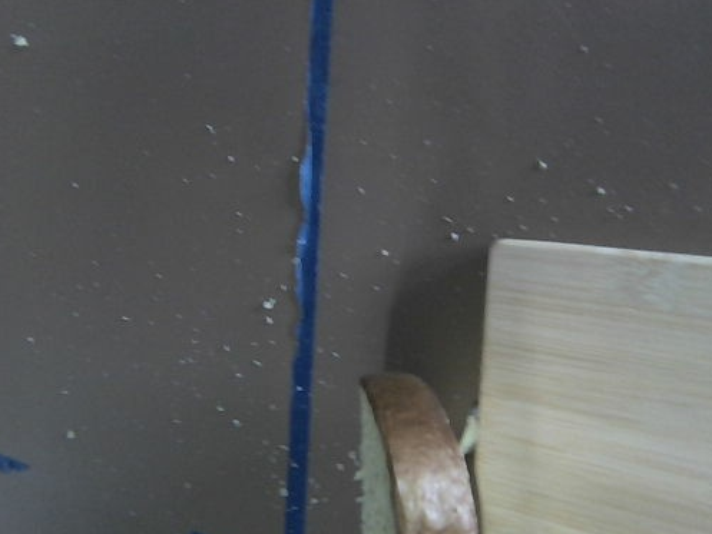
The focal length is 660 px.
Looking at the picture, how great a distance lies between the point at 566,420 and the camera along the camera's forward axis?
21.9 cm

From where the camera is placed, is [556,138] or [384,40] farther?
[384,40]

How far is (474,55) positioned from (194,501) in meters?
0.240

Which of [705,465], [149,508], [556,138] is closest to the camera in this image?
[705,465]

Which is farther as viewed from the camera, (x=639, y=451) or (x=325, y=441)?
(x=325, y=441)

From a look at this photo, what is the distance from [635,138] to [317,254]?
13.0cm

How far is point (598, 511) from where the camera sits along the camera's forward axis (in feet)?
0.711

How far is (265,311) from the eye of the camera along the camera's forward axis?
0.961ft

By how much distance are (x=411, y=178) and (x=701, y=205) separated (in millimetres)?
100

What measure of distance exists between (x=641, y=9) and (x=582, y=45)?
0.021 m

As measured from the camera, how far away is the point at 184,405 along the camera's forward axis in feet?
1.051

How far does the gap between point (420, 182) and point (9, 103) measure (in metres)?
0.250

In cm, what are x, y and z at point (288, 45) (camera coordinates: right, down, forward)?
(-2.8, -9.3, 27.6)

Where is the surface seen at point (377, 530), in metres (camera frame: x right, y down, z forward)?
(0.005, 0.066, 0.169)

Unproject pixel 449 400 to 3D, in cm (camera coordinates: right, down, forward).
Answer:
(3.6, 5.1, 25.5)

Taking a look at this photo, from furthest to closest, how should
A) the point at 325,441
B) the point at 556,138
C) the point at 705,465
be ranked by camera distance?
1. the point at 325,441
2. the point at 556,138
3. the point at 705,465

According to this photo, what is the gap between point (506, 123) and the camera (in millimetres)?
236

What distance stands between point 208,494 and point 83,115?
0.653ft

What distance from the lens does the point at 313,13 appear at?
269 mm

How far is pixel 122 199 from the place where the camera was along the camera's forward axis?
1.078 ft

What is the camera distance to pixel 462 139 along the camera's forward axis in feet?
0.802

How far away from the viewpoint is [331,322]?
0.277m
